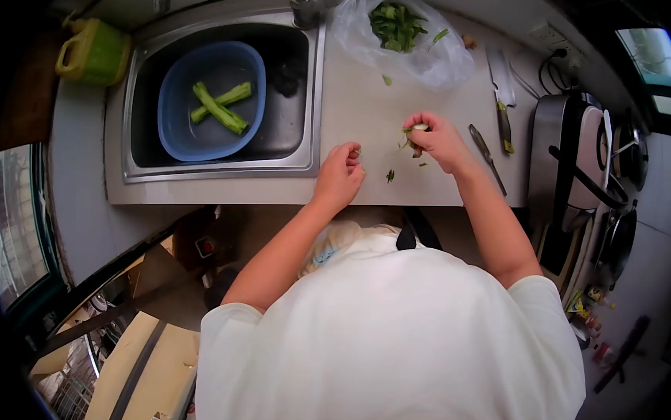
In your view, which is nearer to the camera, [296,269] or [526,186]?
[296,269]

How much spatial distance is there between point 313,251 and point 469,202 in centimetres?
28.6

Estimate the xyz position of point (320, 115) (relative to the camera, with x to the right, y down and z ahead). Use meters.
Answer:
(-0.029, -0.178, 0.422)

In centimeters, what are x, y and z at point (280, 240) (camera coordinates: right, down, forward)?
(-8.2, 4.5, 34.9)

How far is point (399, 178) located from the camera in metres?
0.46

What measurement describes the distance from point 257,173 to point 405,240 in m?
0.30

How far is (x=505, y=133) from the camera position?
1.414 ft

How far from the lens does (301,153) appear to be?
43.9 cm

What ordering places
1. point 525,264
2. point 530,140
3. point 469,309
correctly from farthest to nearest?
point 530,140
point 525,264
point 469,309

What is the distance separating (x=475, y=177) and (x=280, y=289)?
0.33 m

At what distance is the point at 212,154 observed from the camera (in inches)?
20.16

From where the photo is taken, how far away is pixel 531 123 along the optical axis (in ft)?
1.40

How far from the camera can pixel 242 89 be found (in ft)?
1.71

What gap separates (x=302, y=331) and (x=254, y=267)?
0.16 metres

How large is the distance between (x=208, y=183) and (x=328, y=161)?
255mm

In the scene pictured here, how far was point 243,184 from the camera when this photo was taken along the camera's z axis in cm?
42.2

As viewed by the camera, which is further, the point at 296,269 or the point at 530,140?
the point at 530,140

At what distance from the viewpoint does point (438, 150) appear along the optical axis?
318 mm

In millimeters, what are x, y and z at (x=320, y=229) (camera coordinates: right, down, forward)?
(-23, 30, 360)

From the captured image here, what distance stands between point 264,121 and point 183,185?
0.28 m

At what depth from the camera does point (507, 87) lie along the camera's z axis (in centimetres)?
41.1

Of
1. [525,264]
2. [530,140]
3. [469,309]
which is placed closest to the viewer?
[469,309]
